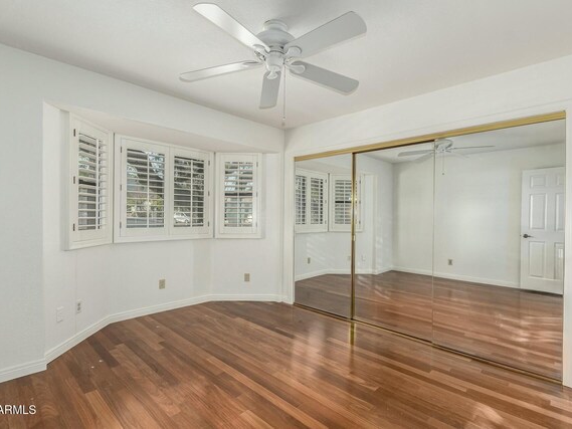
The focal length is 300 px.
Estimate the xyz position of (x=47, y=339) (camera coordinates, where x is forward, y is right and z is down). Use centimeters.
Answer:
(249, -200, 105)

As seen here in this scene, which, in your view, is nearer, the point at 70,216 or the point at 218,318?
the point at 70,216

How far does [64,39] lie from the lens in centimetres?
214

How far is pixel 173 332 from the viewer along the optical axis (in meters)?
3.15

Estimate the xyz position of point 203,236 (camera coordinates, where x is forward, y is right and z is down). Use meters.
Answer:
(4.17, -1.16, 0.31)

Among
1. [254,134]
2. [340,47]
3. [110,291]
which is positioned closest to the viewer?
[340,47]

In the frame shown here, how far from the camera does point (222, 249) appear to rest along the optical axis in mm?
4310

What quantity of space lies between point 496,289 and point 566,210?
95 cm

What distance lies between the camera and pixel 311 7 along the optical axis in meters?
1.76

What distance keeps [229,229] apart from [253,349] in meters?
1.90

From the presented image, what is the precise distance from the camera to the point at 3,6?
1.80m

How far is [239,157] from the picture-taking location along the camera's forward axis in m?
4.28

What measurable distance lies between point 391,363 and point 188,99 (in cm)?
333

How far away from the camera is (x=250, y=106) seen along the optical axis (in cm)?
346

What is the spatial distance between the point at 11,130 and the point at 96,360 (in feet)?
6.47

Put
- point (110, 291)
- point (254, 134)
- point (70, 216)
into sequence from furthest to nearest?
point (254, 134), point (110, 291), point (70, 216)

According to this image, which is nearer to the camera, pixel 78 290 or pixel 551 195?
pixel 551 195

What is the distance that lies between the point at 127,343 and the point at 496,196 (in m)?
3.79

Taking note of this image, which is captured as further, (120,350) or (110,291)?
(110,291)

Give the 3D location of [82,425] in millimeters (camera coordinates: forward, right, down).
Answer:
(1766, -1214, 1262)

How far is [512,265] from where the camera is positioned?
269cm

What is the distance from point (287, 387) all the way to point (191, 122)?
283cm

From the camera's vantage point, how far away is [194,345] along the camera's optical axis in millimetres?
2847
